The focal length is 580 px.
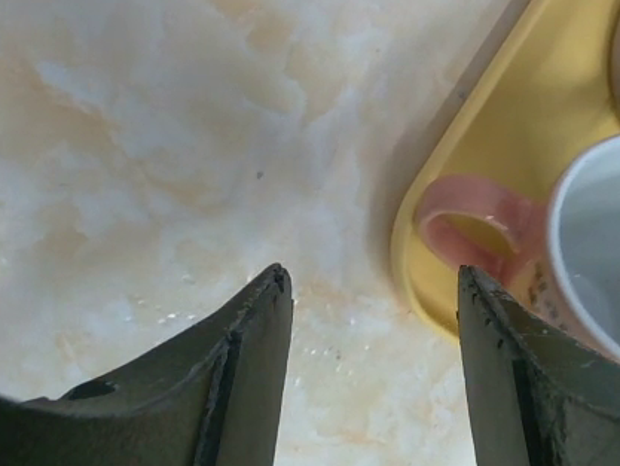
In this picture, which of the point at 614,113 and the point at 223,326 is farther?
the point at 614,113

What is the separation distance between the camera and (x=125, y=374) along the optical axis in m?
0.09

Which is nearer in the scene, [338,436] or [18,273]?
[18,273]

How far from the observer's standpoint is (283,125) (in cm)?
17.3

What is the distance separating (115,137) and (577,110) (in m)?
0.17

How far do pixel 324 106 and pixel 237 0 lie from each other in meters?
0.04

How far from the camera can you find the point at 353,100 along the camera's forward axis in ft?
0.59

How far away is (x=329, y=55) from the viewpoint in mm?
174

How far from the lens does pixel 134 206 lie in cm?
16.2

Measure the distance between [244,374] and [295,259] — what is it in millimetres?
88

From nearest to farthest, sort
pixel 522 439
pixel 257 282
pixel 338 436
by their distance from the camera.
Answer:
pixel 522 439, pixel 257 282, pixel 338 436

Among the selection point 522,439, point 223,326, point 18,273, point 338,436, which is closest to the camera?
point 522,439

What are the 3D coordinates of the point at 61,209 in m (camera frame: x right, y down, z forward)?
(-0.063, -0.006, 0.156)

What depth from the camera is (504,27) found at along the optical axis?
196mm

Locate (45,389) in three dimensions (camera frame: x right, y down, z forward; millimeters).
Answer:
(-70, 42, 165)

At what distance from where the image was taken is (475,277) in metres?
0.13

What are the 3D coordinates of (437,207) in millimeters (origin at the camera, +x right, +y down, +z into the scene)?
(37, -7, 163)

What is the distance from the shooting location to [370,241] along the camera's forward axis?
0.20m

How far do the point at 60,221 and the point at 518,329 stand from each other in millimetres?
117

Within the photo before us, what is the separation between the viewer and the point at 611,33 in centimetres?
21.4

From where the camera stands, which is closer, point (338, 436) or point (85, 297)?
point (85, 297)

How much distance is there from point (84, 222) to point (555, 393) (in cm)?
12.8

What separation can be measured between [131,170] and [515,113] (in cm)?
13.3
